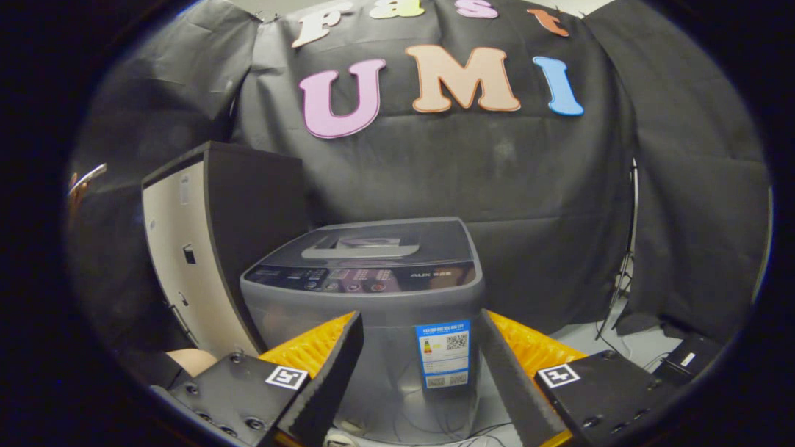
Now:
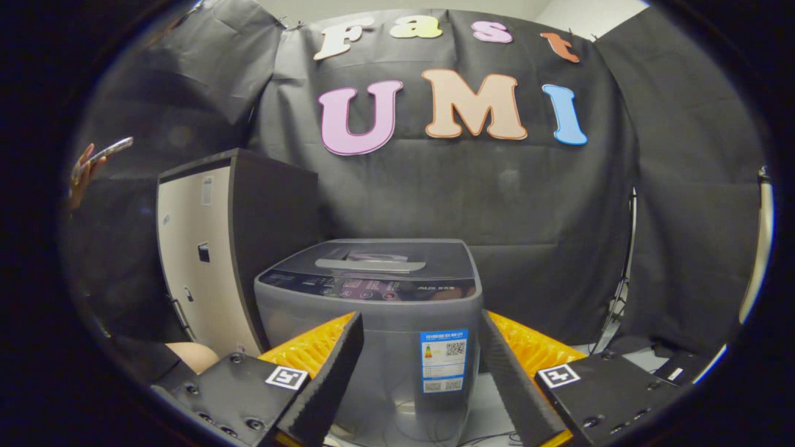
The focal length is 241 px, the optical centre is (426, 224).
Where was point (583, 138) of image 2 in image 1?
[579, 108]
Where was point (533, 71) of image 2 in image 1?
[522, 44]
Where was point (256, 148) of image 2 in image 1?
[239, 141]
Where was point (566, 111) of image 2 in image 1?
[559, 82]
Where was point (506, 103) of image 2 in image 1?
[496, 75]
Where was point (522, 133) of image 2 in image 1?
[515, 105]
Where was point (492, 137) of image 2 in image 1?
[484, 109]
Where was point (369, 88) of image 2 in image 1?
[351, 68]
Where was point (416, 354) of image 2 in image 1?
[415, 347]
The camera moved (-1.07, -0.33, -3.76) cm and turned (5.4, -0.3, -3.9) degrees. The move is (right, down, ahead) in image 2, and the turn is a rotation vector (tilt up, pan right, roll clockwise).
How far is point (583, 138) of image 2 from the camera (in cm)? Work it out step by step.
In image 1: (579, 108)
Lens distortion: too large to triangulate
Depth ≈ 70.6 cm
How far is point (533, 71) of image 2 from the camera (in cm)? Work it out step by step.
In image 1: (522, 44)
Lens distortion: too large to triangulate
Depth ≈ 67.9 cm
